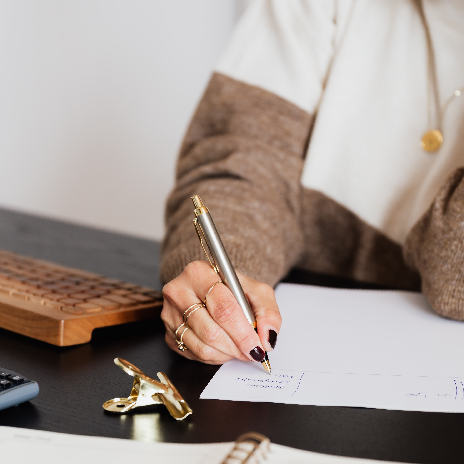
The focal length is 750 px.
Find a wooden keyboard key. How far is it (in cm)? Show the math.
Location: (104, 303)
Edge pixels: (88, 299), (119, 307)
Apparent span = sqrt((119 - 88)^2 + (307 - 299)^2) = 32 px
Real span ≈ 2.4 cm
Distance = focal length * real span / apparent span = 750 * 2.4 / 32 = 56.2 cm
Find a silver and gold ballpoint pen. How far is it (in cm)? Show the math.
Location: (222, 261)
Edge pixels: (191, 197), (269, 373)
Apparent span = sqrt((269 - 191)^2 + (373 - 197)^2) = 193 px
Real span ≈ 13.2 cm
Distance = focal length * real span / apparent span = 750 * 13.2 / 193 = 51.3 cm
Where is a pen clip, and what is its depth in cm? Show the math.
Location: (203, 245)
Edge pixels: (194, 218), (216, 273)
Apparent span = sqrt((216 - 194)^2 + (273 - 218)^2) = 59 px
Real span ≈ 4.1 cm
Distance = focal length * real span / apparent span = 750 * 4.1 / 59 = 52.1 cm
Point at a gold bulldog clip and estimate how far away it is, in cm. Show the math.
Location: (148, 393)
Edge pixels: (105, 401), (191, 409)
Apparent span = sqrt((191 - 105)^2 + (409 - 401)^2) = 86 px
Real span ≈ 5.1 cm
Distance = focal length * real span / apparent span = 750 * 5.1 / 86 = 44.5 cm
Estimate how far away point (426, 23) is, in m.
0.75
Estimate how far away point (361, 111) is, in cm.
80.6
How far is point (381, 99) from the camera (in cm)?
79.3
